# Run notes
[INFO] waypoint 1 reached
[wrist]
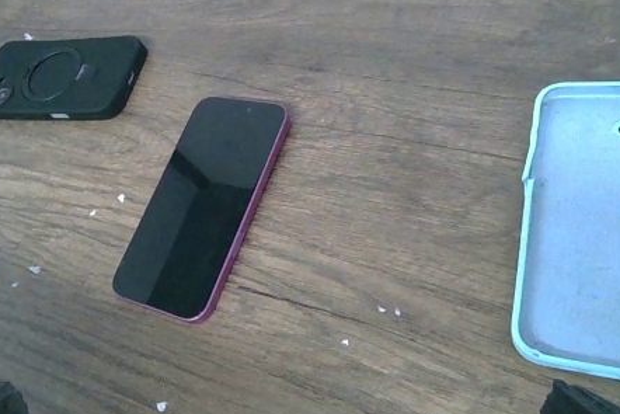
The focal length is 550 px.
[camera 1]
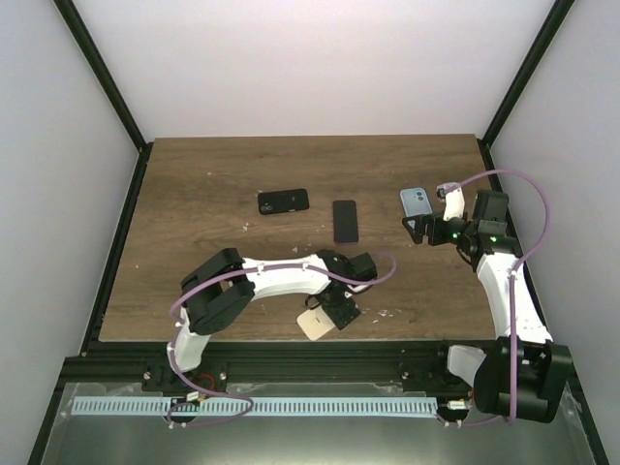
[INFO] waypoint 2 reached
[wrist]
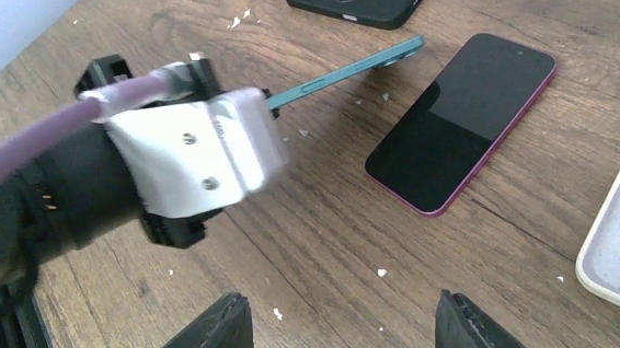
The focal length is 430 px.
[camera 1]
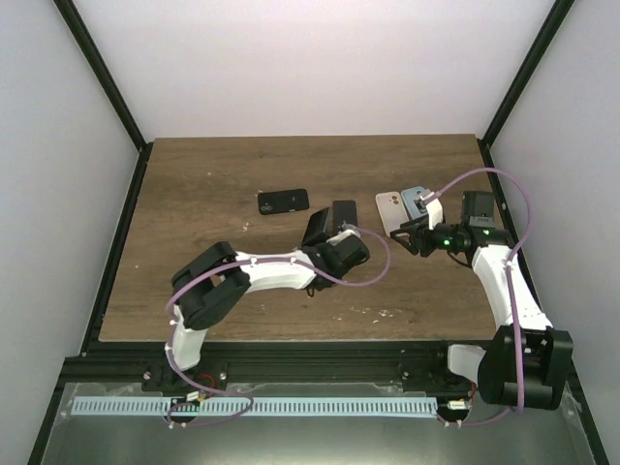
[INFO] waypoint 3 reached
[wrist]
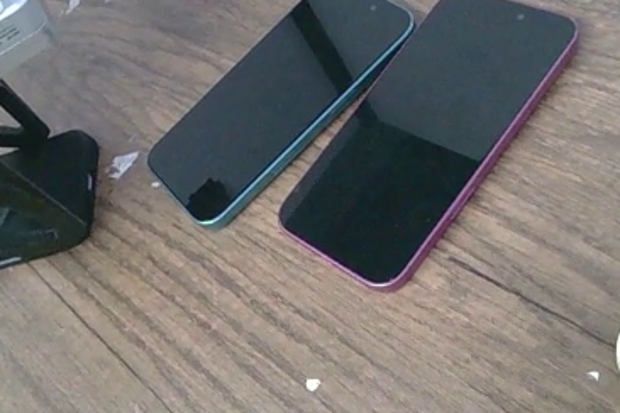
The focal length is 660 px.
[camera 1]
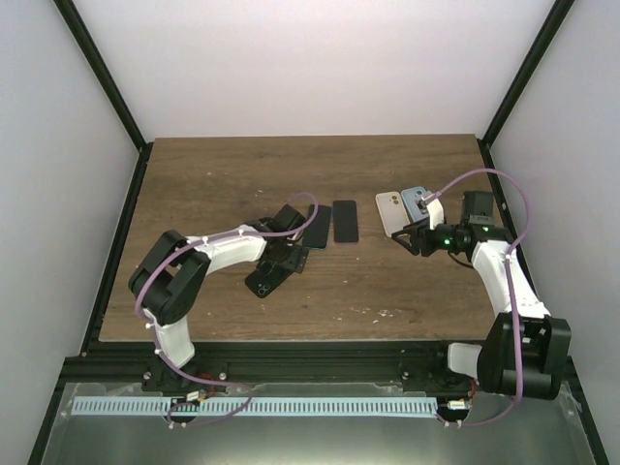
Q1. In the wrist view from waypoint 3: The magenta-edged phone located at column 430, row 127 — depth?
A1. Approximately 291 mm.

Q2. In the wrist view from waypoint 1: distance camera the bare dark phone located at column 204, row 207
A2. Approximately 335 mm.

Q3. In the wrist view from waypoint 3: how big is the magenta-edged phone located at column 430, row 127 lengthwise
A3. My estimate is 146 mm.

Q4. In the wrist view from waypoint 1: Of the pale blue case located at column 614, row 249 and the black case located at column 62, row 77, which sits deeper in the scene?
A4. I think the black case.

